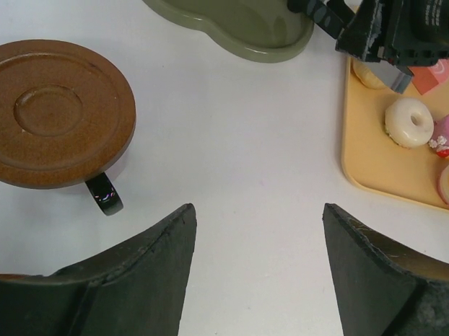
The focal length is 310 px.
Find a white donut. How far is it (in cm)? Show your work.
Position in the image: (408, 120)
Endpoints: (409, 98), (409, 148)
Apparent size = 148 - 98 = 50 px
True size: about 6.9 cm
Distance from the camera = focal length * true size / apparent size = 310 * 6.9 / 50 = 42.8 cm
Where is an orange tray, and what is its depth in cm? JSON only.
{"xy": [394, 171], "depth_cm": 40.9}
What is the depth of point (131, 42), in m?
0.351
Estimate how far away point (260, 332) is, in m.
0.297
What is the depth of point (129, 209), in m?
0.295
